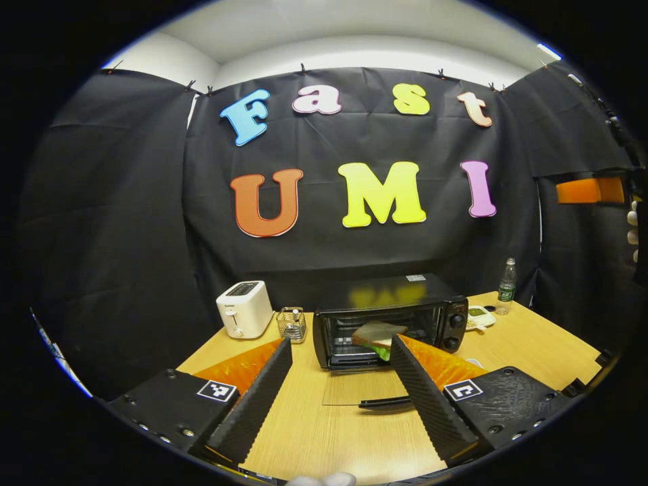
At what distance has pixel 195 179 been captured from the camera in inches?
29.64

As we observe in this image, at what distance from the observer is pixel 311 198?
775 mm

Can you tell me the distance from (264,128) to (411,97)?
67.4cm

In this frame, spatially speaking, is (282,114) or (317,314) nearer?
(317,314)

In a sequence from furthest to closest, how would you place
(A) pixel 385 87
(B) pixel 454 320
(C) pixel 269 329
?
(A) pixel 385 87 > (C) pixel 269 329 > (B) pixel 454 320

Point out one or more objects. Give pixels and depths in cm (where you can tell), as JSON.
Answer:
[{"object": "black electric oven", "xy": [390, 317]}, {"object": "white toaster", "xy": [244, 308], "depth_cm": 53.3}, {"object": "clear plastic bottle", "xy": [507, 285]}, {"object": "pale wooden worktop", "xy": [522, 344]}]

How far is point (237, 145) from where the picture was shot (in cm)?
78.4

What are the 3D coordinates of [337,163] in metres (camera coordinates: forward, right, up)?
(0.772, 0.048, 0.345)

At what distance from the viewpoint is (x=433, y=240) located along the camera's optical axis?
2.382 ft

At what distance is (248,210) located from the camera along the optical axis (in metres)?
0.790

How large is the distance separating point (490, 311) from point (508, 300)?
83 millimetres

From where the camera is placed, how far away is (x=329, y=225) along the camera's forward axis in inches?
30.33

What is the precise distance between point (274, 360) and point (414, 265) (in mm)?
724

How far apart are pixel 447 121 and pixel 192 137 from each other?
1160 mm

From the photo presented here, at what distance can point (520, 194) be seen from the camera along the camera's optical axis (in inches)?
26.10

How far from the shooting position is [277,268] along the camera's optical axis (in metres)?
0.781

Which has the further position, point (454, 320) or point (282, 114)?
point (282, 114)

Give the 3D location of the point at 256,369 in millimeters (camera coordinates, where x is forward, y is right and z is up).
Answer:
(94, -38, -77)
